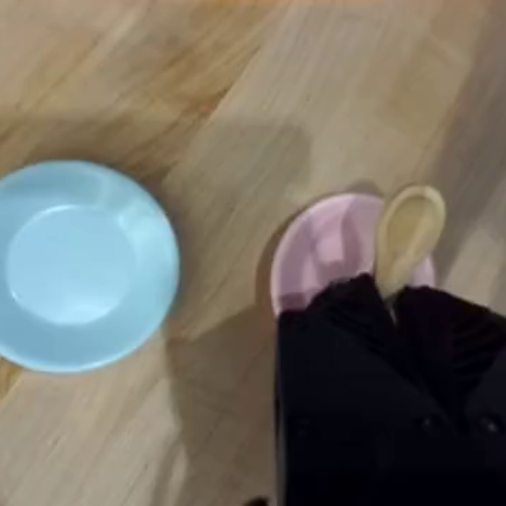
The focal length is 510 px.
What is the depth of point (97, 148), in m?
0.203
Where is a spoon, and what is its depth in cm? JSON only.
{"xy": [409, 231], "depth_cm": 19.8}
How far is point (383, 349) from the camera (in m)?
0.147
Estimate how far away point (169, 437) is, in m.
0.209
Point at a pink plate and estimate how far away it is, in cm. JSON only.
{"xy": [316, 253], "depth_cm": 21.9}
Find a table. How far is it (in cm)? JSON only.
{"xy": [242, 85], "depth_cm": 22.2}
